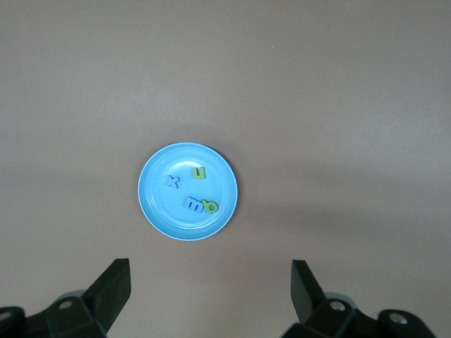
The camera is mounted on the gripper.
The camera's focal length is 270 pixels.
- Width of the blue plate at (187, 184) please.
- 7.8in
